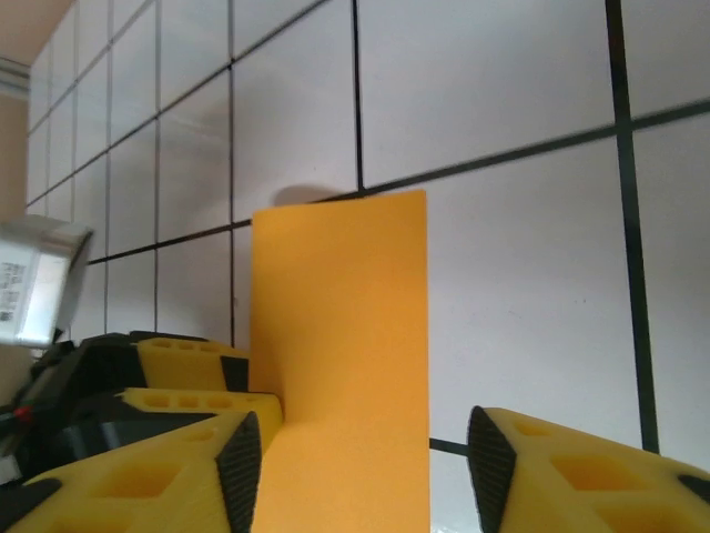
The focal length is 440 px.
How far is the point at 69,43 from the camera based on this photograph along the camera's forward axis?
49.2cm

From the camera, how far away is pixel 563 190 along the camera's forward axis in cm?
13.5

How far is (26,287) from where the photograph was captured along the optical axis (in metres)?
0.152

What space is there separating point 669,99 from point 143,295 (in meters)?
0.334

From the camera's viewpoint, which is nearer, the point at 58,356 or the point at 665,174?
the point at 665,174

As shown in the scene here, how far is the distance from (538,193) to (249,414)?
110 millimetres

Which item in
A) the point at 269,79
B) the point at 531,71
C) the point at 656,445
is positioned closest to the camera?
the point at 656,445

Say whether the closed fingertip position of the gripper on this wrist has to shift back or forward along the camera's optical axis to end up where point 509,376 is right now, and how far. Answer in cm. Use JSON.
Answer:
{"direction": "forward", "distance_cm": 5.1}

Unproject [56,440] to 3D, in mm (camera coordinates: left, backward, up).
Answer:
(107, -156, -61)

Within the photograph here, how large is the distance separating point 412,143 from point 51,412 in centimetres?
16.6

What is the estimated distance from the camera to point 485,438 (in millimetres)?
83

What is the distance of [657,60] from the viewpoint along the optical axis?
120 mm

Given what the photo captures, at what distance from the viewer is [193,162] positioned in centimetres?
29.0

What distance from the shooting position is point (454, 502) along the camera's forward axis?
155 millimetres

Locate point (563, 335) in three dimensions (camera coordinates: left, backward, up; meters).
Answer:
(-0.064, -0.133, -0.020)

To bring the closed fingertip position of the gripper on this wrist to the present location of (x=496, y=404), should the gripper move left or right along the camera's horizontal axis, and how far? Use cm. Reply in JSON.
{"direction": "right", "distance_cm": 4.5}

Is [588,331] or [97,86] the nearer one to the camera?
[588,331]

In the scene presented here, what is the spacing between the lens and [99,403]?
15.8 cm

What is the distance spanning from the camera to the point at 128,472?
0.069 m

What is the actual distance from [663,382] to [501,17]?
0.126 m

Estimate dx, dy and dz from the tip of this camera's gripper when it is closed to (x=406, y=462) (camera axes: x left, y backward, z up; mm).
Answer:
(-18, -76, -40)

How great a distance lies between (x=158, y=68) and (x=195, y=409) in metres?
0.281

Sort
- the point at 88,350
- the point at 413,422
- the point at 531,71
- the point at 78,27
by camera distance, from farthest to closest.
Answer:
the point at 78,27, the point at 88,350, the point at 413,422, the point at 531,71

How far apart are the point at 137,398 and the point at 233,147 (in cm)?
15.4

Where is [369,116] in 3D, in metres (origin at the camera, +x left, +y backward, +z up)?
(-0.007, -0.189, 0.067)

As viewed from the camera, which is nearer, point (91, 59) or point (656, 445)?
point (656, 445)

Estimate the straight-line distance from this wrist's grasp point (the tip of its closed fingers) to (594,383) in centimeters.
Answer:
7.6
